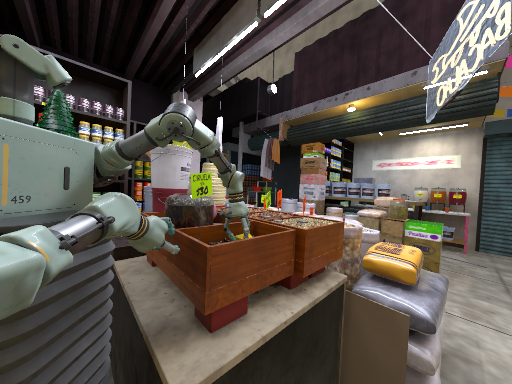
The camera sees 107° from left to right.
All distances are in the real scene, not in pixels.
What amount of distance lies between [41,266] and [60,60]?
2545mm

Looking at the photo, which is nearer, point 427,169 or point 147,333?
point 147,333

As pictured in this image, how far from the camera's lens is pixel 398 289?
3.866 ft

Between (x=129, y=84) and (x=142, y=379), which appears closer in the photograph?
(x=142, y=379)

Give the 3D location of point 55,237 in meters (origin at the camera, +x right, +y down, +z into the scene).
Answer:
(-0.240, 0.054, 0.227)

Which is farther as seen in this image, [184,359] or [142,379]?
[142,379]

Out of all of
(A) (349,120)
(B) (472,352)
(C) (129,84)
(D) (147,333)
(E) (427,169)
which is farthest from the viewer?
(E) (427,169)

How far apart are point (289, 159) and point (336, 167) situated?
5.404 ft

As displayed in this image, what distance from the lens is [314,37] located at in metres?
7.580

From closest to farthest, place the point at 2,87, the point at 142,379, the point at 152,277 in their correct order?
the point at 2,87 → the point at 142,379 → the point at 152,277

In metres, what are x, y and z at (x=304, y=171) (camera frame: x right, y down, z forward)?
(1.087, -0.460, 4.250)

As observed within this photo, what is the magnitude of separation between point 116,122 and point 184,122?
80.86 inches

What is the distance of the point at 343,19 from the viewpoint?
6.758 m

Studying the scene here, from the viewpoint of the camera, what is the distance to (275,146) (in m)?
4.648

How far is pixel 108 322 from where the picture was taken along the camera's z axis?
0.557 meters

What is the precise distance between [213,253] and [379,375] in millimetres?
1158

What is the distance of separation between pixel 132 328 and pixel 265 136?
200.51 inches

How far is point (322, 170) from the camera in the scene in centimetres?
415.4

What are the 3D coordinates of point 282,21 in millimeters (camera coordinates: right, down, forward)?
(280, -1802, 2004)

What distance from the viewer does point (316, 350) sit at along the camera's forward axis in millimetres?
907

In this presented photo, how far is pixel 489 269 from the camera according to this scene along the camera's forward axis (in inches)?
128.44

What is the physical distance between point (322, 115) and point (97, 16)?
3829 mm

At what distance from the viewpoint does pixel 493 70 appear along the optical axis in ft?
8.041
